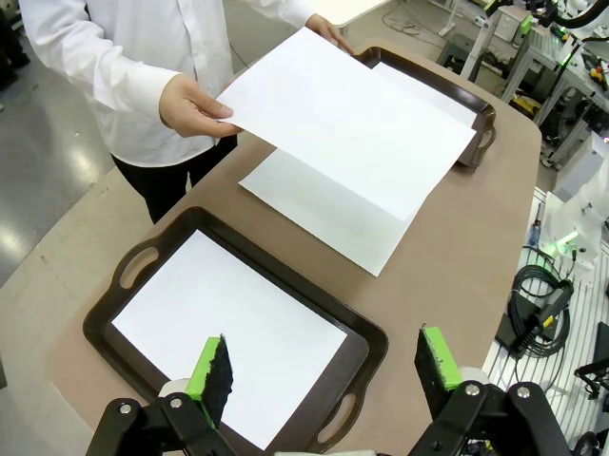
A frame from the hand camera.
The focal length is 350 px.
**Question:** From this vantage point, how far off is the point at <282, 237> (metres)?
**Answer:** 0.57

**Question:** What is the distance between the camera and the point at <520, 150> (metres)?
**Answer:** 0.77

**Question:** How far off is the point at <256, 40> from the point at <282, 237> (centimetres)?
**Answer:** 238

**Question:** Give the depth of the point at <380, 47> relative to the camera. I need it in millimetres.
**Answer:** 850

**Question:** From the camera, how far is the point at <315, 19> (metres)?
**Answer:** 0.66

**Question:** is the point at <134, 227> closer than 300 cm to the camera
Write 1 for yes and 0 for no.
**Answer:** 1

